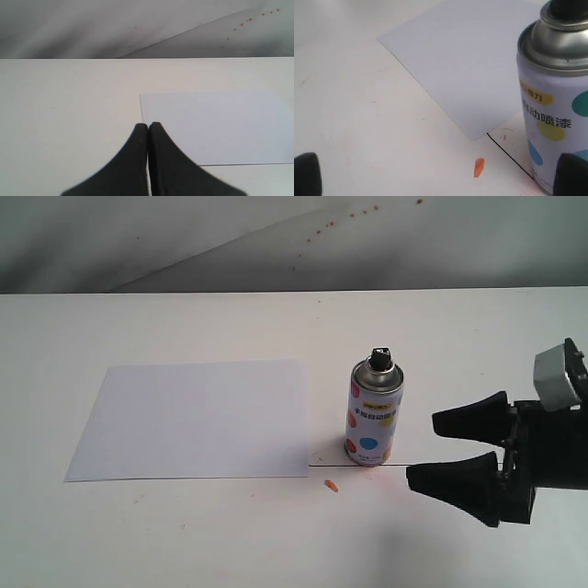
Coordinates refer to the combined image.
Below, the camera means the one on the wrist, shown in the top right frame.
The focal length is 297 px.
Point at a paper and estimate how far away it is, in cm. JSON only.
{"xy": [473, 58], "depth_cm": 40.1}
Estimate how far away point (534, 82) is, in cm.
16.1
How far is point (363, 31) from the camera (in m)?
0.55
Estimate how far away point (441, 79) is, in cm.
38.8
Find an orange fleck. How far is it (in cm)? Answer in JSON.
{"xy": [480, 167], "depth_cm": 28.1}
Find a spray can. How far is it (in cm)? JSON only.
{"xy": [573, 107], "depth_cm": 15.8}
